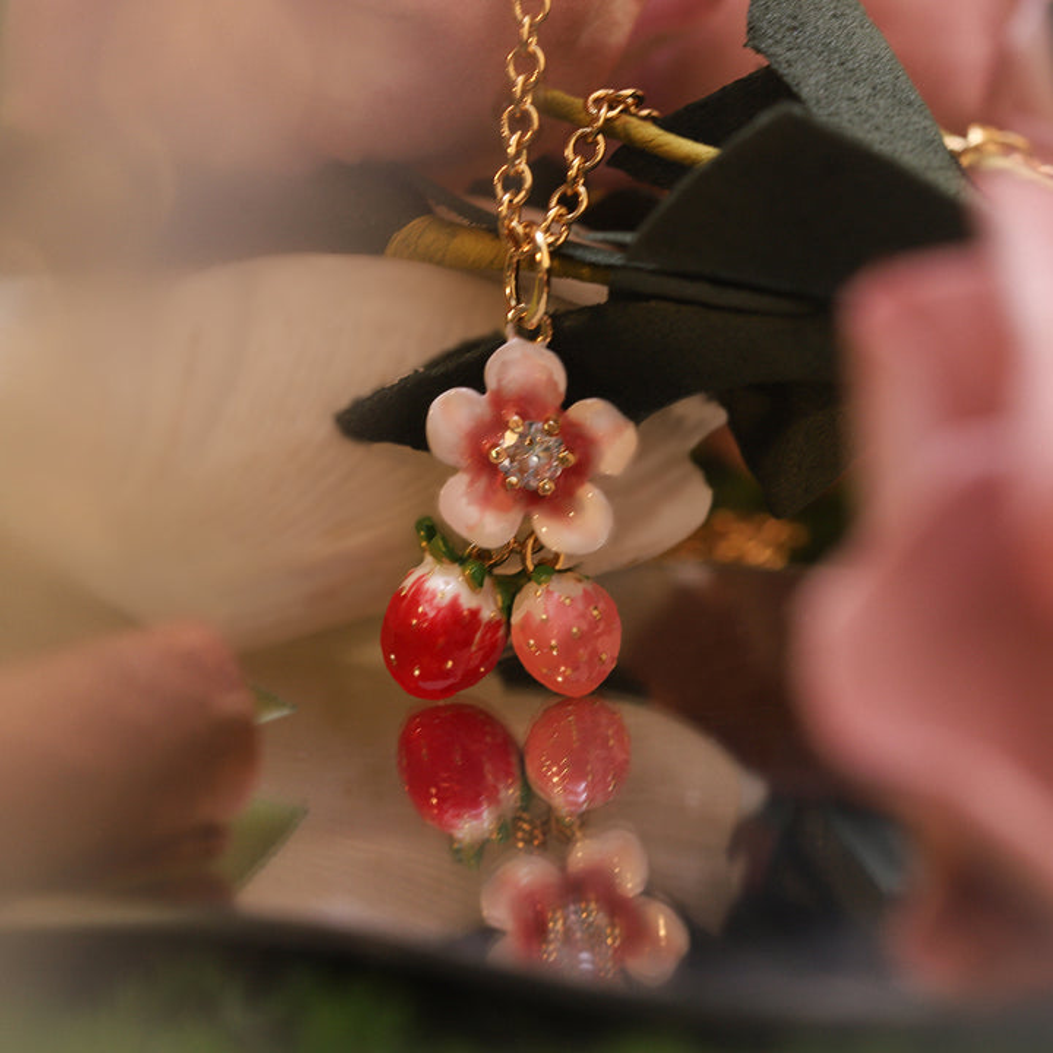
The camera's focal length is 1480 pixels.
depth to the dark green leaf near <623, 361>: 8.6 centimetres
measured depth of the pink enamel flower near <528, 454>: 8.5 centimetres
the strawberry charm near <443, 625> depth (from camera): 8.3 centimetres
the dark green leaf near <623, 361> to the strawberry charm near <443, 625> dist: 1.8 centimetres
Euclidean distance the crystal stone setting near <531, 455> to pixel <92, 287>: 2.8 centimetres
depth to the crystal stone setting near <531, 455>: 8.5 centimetres
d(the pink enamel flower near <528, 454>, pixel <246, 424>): 1.7 centimetres
